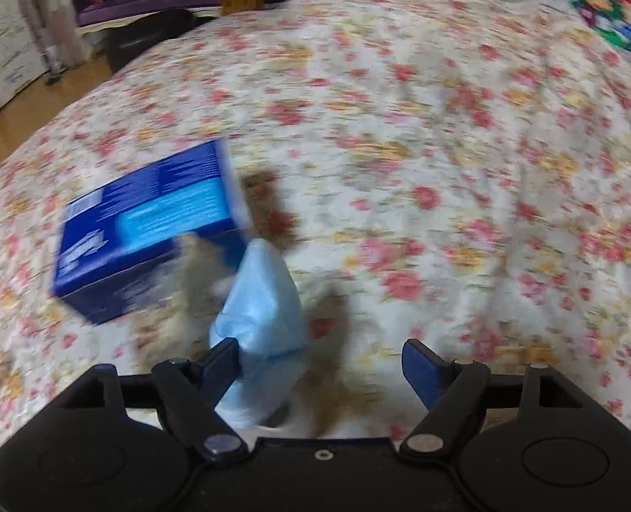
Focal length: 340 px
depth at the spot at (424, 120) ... 12.4 in.
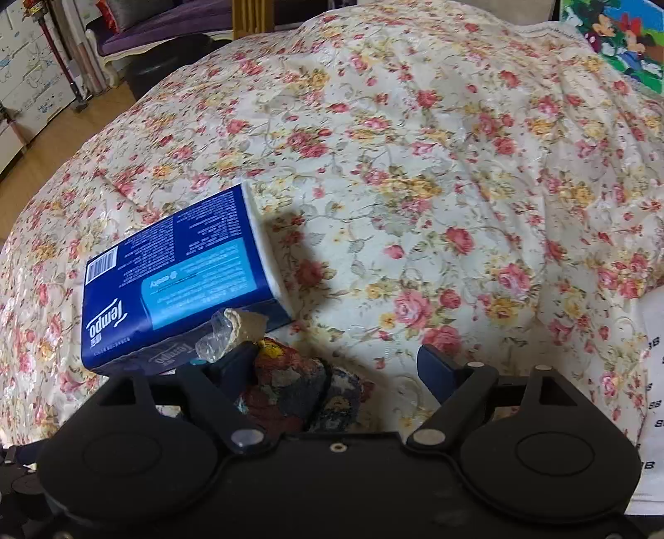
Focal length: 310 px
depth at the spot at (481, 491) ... 1.5 in.
